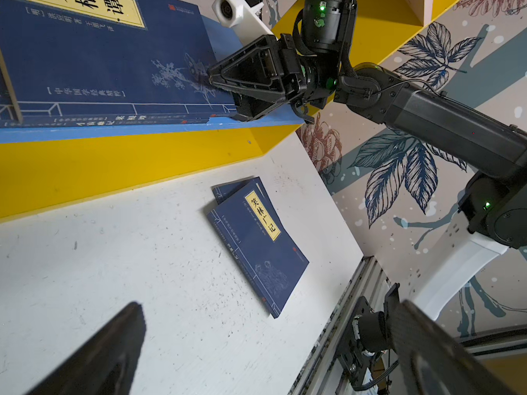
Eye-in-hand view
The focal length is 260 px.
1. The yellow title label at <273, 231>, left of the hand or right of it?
Right
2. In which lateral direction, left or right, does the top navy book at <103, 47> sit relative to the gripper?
Left
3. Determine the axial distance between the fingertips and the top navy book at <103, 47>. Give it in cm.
17.1 cm
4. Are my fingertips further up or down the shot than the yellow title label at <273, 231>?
Down
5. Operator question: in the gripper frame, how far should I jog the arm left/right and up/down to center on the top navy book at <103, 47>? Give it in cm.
Left: 13.2 cm and up: 7.1 cm
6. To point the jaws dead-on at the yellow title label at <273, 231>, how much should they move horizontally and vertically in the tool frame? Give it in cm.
Right: 1.5 cm and down: 24.2 cm
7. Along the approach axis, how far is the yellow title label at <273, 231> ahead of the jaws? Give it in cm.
32.8 cm
